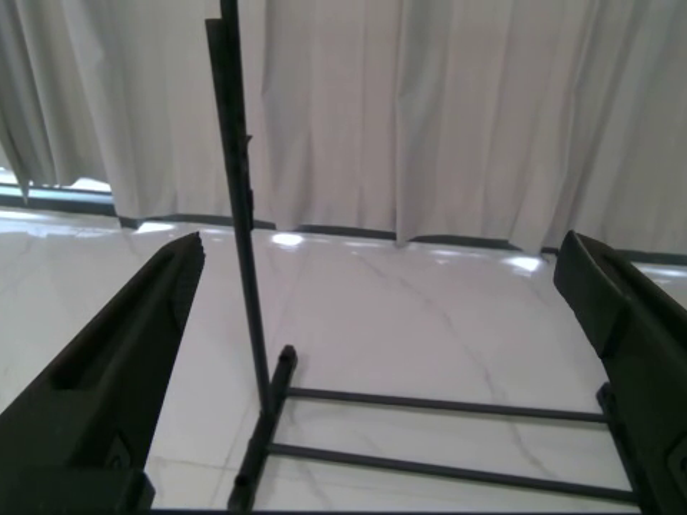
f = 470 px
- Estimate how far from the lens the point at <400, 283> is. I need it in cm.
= 137
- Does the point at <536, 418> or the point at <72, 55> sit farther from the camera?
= point at <72, 55>
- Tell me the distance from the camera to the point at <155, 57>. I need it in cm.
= 139
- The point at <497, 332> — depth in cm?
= 120
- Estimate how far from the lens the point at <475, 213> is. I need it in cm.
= 152
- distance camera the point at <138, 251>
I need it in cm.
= 147
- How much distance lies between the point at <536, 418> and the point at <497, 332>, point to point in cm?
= 27
